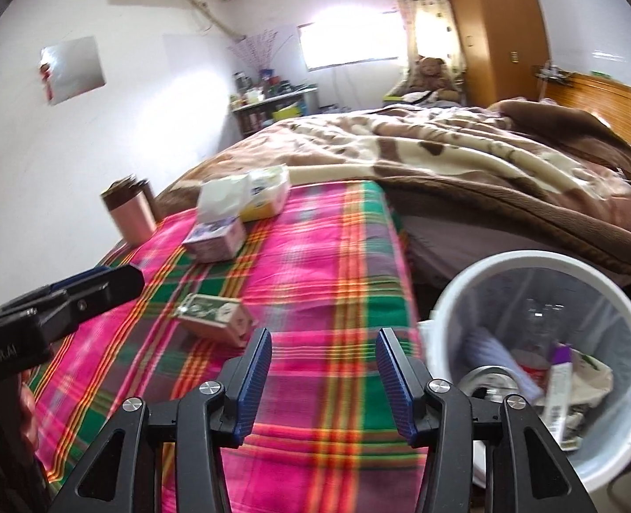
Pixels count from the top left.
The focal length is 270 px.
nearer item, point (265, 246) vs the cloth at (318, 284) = the cloth at (318, 284)
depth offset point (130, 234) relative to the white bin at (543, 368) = 10.4in
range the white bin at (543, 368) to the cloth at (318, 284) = 10.2in
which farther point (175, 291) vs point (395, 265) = point (175, 291)
